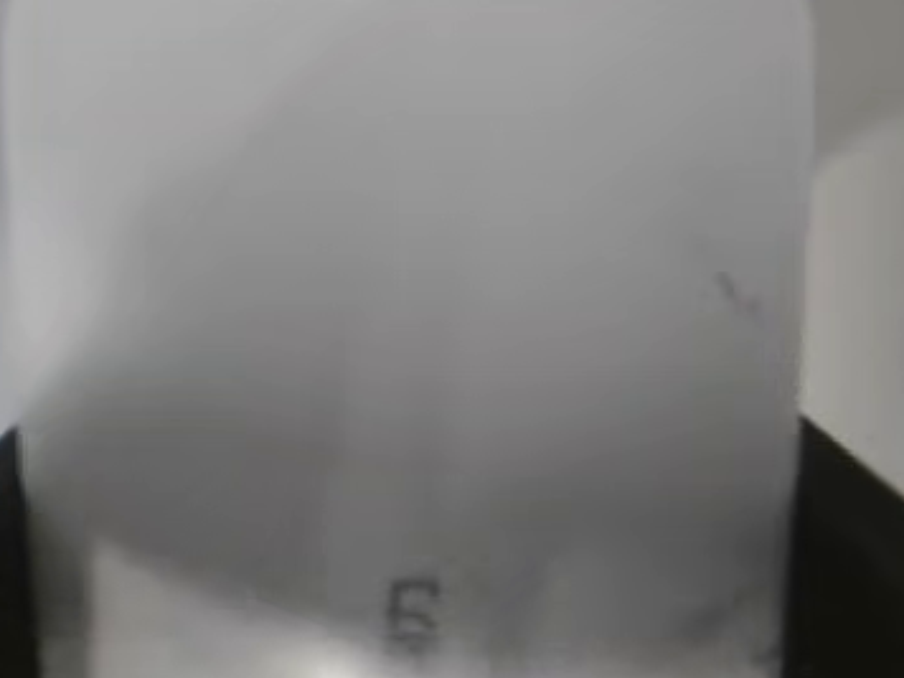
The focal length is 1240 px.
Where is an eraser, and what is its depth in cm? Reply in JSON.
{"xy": [410, 247], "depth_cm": 9.6}
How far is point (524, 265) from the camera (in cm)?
9.6
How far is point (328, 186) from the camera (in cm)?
9.6
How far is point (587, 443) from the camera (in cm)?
9.7
